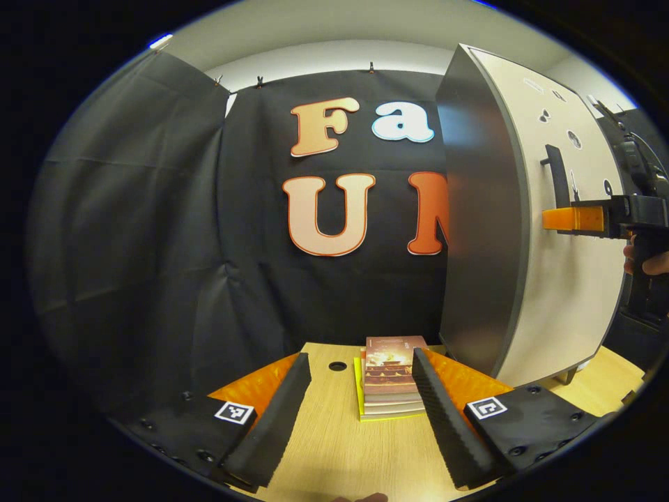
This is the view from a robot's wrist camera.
Query: Relative to the camera, is the surface at (x=227, y=124) farther off than the surface at (x=440, y=120)? True or false?
Result: True.
Query: What's the distance to the surface at (x=334, y=156) from the camera position? Give it in inches. Tell me briefly.
Result: The surface at (x=334, y=156) sits 29.2 inches from the camera.
Query: what is distance of the surface at (x=481, y=272) to the camera
Give it in inches. Answer in a sentence.
Result: The surface at (x=481, y=272) has a depth from the camera of 13.5 inches.
Query: please estimate depth for the surface at (x=368, y=162)
Give it in inches. Answer in a sentence.
Result: The surface at (x=368, y=162) has a depth from the camera of 28.4 inches.
Query: Can you tell how far the surface at (x=370, y=128) is from the camera? Give it in inches. Answer in a sentence.
Result: Relative to the camera, the surface at (x=370, y=128) sits at a depth of 28.3 inches.
Query: Depth to the surface at (x=352, y=312), please. Give it in inches. Answer in a sentence.
Result: The photo places the surface at (x=352, y=312) at a depth of 30.8 inches.
Query: How far from the surface at (x=352, y=312) is the surface at (x=227, y=124)? Give it in inches. Answer in a sentence.
Result: In the real scene, the surface at (x=227, y=124) and the surface at (x=352, y=312) are separated by 41.1 inches, point to point.
